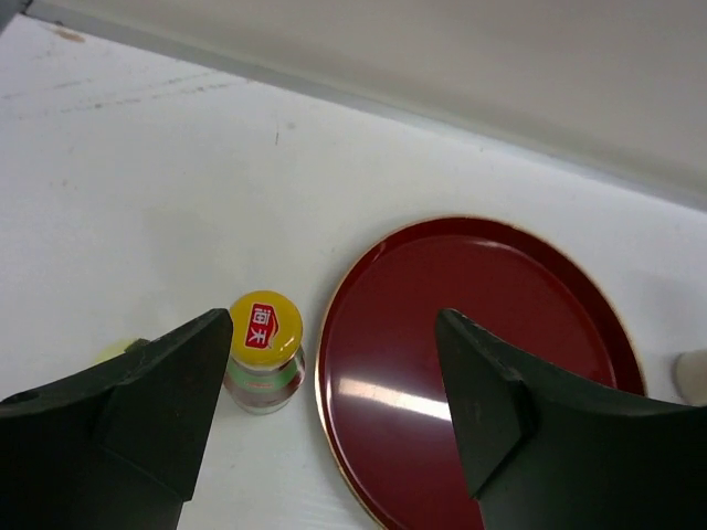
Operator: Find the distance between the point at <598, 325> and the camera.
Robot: 422 millimetres
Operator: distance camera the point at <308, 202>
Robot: 423 millimetres
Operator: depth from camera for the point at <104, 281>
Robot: 361 millimetres
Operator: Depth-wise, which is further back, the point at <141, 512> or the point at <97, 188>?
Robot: the point at <97, 188>
